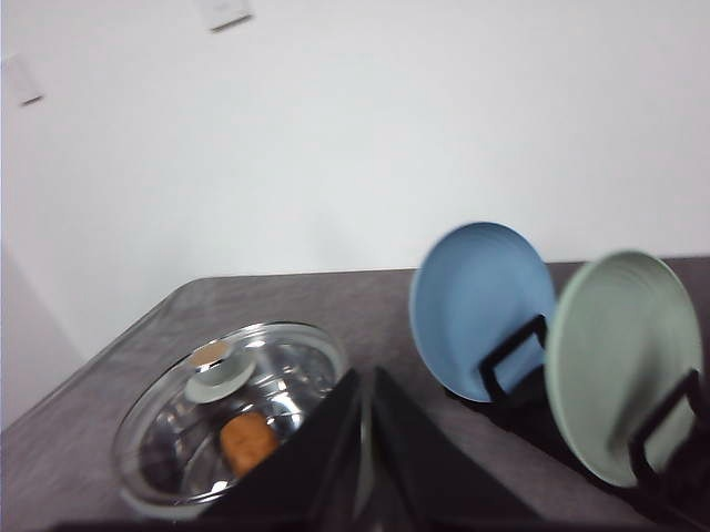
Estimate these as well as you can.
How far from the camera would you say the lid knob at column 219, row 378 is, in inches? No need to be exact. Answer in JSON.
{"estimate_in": 18}

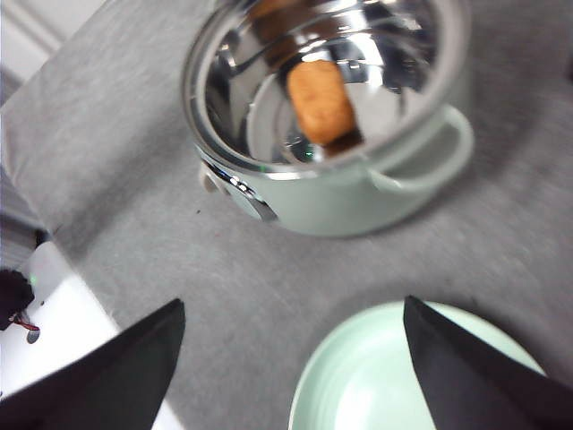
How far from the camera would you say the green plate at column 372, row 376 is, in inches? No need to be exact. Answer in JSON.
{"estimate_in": 13}

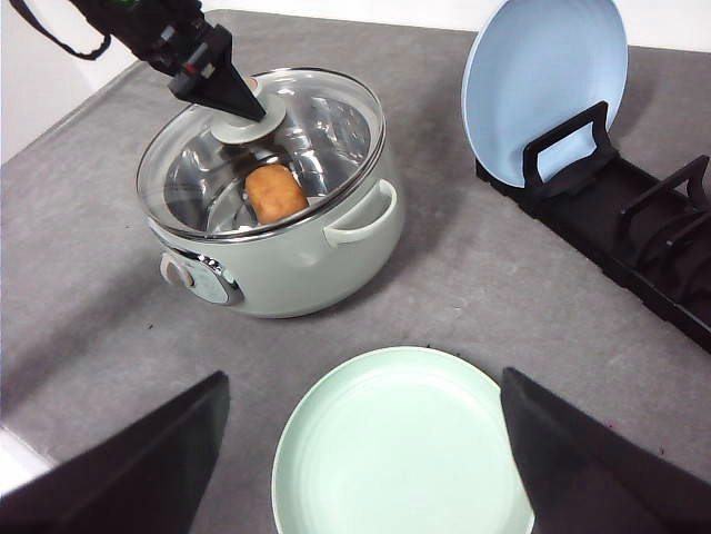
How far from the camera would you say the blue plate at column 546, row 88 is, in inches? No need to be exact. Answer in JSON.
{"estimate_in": 21}

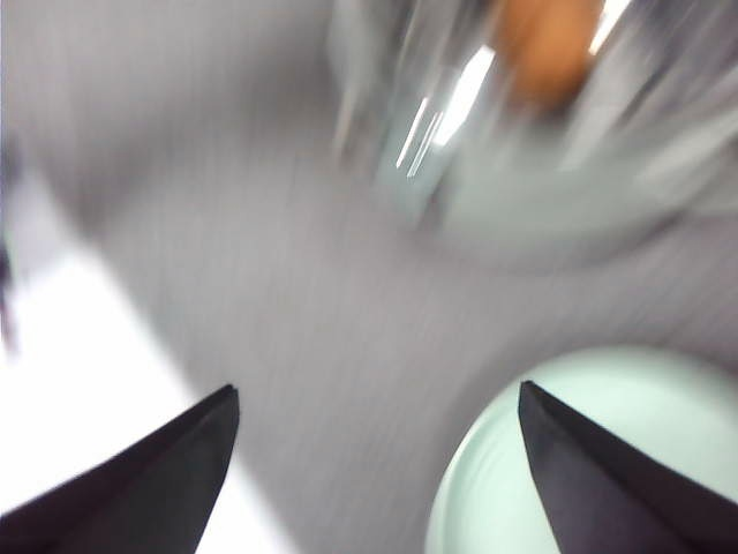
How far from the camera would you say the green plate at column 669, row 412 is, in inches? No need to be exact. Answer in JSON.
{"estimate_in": 12}

